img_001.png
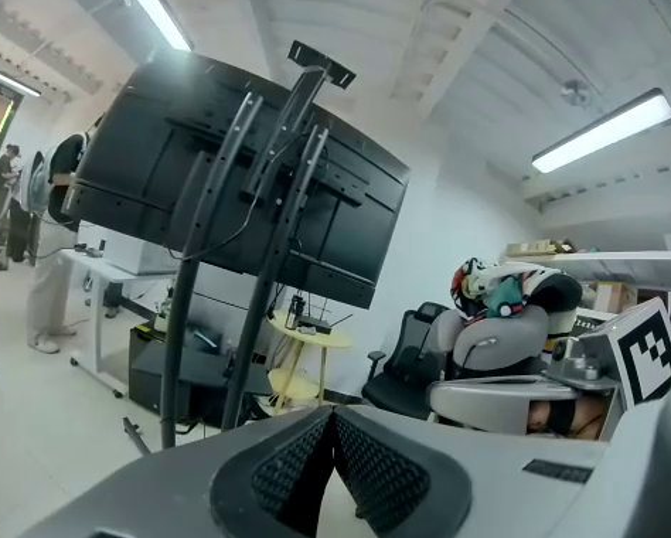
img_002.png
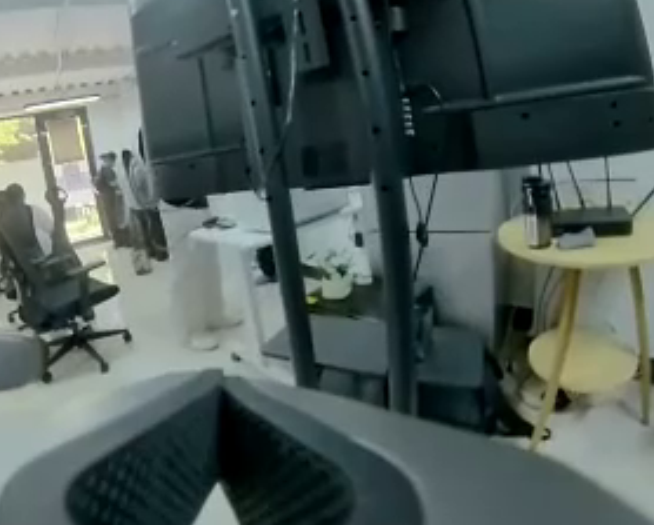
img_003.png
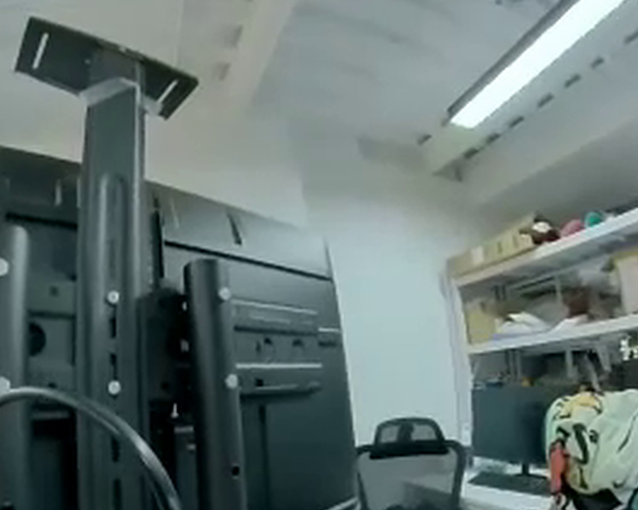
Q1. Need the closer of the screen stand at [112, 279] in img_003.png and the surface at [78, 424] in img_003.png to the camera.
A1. surface at [78, 424] in img_003.png

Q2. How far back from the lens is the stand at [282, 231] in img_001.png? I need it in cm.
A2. 58.6

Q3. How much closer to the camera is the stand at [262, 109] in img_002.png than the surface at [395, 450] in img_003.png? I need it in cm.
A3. 103.4

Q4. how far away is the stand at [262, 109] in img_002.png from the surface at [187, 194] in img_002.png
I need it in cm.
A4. 38.2

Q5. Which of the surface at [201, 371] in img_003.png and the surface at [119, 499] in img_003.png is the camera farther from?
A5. surface at [201, 371] in img_003.png

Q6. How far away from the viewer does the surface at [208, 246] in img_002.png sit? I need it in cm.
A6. 199.7

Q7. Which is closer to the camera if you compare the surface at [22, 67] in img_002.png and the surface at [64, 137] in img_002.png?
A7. surface at [22, 67] in img_002.png

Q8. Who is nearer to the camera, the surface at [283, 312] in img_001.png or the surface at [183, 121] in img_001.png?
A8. surface at [183, 121] in img_001.png

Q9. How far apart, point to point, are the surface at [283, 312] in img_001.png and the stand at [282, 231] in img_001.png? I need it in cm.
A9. 99.4

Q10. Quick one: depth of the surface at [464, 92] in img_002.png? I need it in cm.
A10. 59.0

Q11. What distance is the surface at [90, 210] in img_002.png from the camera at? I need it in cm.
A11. 398.0

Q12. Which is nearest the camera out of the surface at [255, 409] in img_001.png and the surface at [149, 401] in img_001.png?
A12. surface at [149, 401] in img_001.png

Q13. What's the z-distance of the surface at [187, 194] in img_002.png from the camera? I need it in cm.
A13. 87.2

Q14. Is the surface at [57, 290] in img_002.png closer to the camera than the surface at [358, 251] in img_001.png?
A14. no

